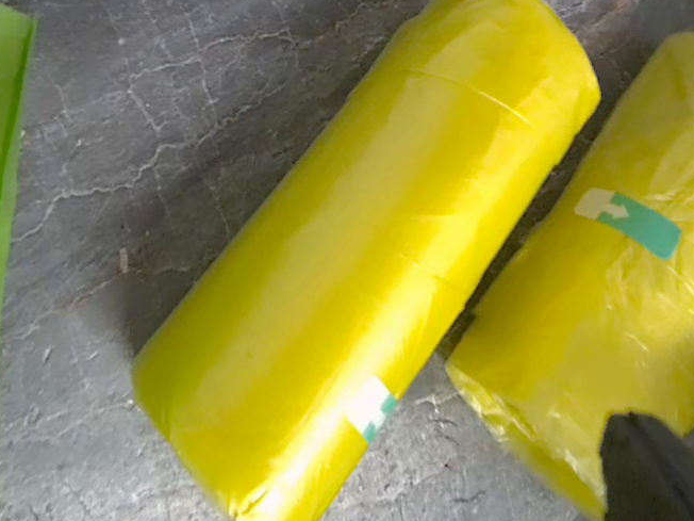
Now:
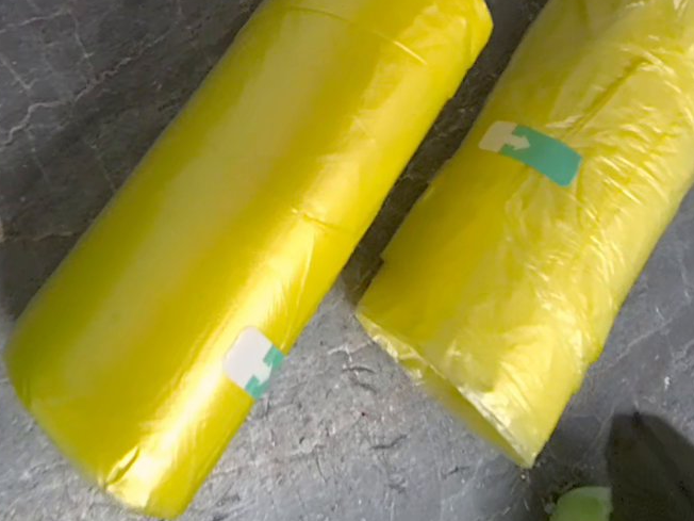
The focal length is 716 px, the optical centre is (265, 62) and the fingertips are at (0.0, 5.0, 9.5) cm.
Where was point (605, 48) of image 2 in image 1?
out of view
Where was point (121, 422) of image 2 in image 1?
[250, 455]
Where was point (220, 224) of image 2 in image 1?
[342, 274]
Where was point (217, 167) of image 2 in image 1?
[342, 219]
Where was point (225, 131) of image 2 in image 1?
[349, 185]
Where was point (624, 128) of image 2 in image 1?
out of view
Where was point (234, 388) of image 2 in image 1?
[353, 432]
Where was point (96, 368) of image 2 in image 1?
[225, 401]
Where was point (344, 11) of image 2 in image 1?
[463, 78]
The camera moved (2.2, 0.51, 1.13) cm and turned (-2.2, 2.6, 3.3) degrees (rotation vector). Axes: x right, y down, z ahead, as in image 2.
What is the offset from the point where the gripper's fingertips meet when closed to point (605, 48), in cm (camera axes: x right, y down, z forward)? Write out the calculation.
Same point in image 1: out of view, so can't triangulate
Depth ≈ 19.6 cm
Right of the camera = (x - centre x) × depth / focal length = (605 - 265) × 19.6 / 716 = 9.3 cm
Down from the camera = (y - centre y) × depth / focal length = (48 - 62) × 19.6 / 716 = -0.4 cm
Offset = (right, down, depth) - fingertips = (9.3, -0.4, 19.6) - (0.0, 5.0, 9.5) = (9.3, -5.4, 10.1) cm
Between the fingers? no
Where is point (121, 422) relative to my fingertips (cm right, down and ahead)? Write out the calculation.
Same point in image 1: (250, 455)
Lens distortion: small
With the camera's turn undone = (250, 455) rotated by (2.2, -2.6, -3.3) degrees = (240, 422)
Disparity in x = 240 - 121 = 119 px
Pixels from centre = 240 - 265 = -25 px
Depth = (focal length × move right - pixels from centre × move ahead) / disparity = (716 × 2.2 - (-25) × 1.13) / 119 = (1575.2 - (-28.25)) / 119 = 1603.45 / 119 = 13.5 cm
Right of the camera ≈ -2.7 cm
Down from the camera ≈ 6.4 cm
Offset = (right, down, depth) - fingertips = (-2.7, 6.4, 13.5) - (0.0, 5.0, 9.5) = (-2.7, 1.4, 4.0) cm
Between the fingers? no
